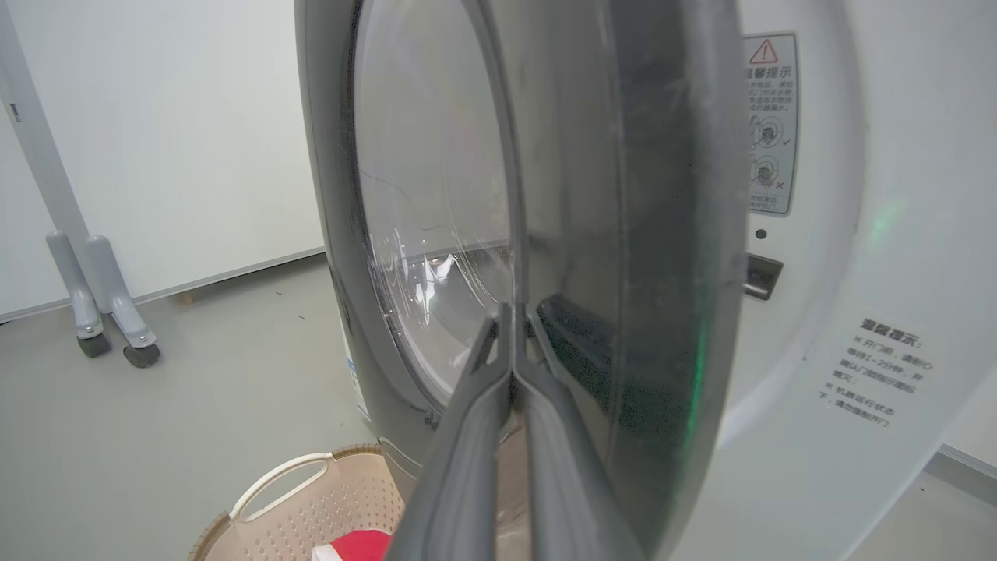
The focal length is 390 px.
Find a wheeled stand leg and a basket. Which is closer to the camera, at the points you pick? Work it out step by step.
Wheeled stand leg: at (91, 340), depth ≈ 76.9 cm
Basket: at (347, 499), depth ≈ 46.1 cm
Depths: 46.1 < 76.9
Answer: basket
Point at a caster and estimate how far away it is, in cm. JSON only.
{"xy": [143, 355], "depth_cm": 74.9}
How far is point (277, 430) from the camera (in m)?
0.646
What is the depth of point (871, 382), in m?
0.155
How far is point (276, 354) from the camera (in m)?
0.825
